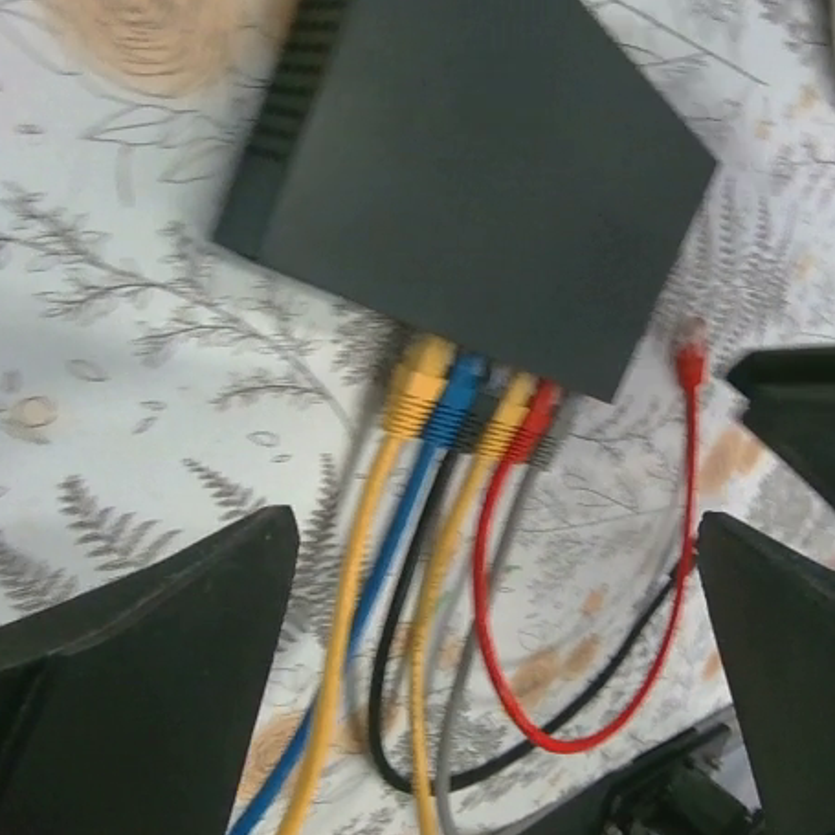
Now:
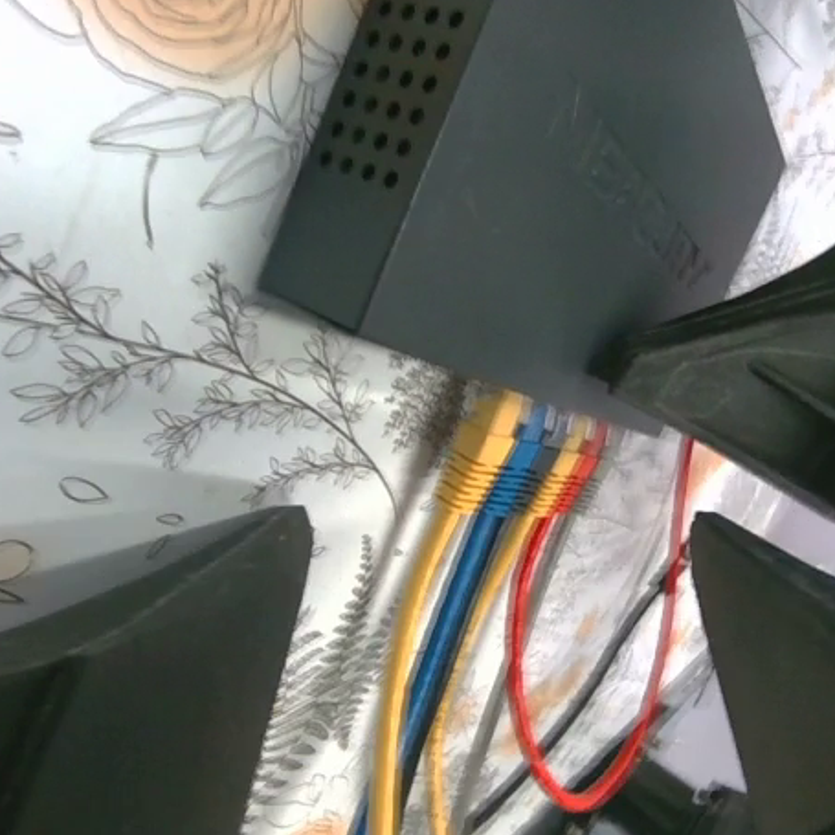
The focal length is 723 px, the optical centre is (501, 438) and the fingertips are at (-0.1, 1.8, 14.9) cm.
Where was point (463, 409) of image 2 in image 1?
[403, 355]
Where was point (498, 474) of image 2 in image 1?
[431, 409]
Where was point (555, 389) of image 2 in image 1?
[477, 338]
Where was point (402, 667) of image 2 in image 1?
[354, 577]
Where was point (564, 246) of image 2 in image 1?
[454, 215]
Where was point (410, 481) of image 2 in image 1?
[362, 414]
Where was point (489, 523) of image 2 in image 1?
[431, 455]
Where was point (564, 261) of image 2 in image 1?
[456, 227]
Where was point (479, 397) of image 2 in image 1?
[413, 344]
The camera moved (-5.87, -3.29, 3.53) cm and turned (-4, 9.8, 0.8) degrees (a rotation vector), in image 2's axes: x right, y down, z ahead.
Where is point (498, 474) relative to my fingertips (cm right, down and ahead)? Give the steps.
Same point in image 1: (431, 409)
Lens distortion: small
With the camera's turn undone = (431, 409) rotated by (4, -9.8, -0.8) degrees = (301, 358)
Parallax in x = 301 − 498 = -197 px
Pixels from centre = 301 − 501 = -200 px
Depth = (focal length × move right − pixels from centre × move ahead) / parallax = (723 × (-5.87) − (-200) × 3.53) / (-197) = (-4244.01 − (-706)) / (-197) = -3538.01 / (-197) = 18.0 cm
Right of the camera = (x − centre x) × depth / focal length = (498 − 501) × 18.0 / 723 = -0.1 cm
Down from the camera = (y − centre y) × depth / focal length = (474 − 438) × 18.0 / 723 = 0.9 cm
Offset = (right, down, depth) − fingertips = (-0.1, 0.9, 18.0) − (-0.1, 1.8, 14.9) = (0.0, -0.9, 3.1) cm
Between the fingers? no
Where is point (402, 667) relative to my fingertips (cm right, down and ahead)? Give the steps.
Same point in image 1: (354, 577)
Lens distortion: small
With the camera's turn undone = (354, 577) rotated by (4, -9.8, -0.8) degrees = (223, 534)
Parallax in x = 223 − 402 = -179 px
Pixels from centre = 223 − 501 = -278 px
Depth = (focal length × move right − pixels from centre × move ahead) / parallax = (723 × (-5.87) − (-278) × 3.53) / (-179) = (-4244.01 − (-981.34)) / (-179) = -3262.67 / (-179) = 18.2 cm
Right of the camera = (x − centre x) × depth / focal length = (402 − 501) × 18.2 / 723 = -2.5 cm
Down from the camera = (y − centre y) × depth / focal length = (667 − 438) × 18.2 / 723 = 5.8 cm
Offset = (right, down, depth) − fingertips = (-2.5, 5.8, 18.2) − (-0.1, 1.8, 14.9) = (-2.4, 4.0, 3.3) cm
Between the fingers? no
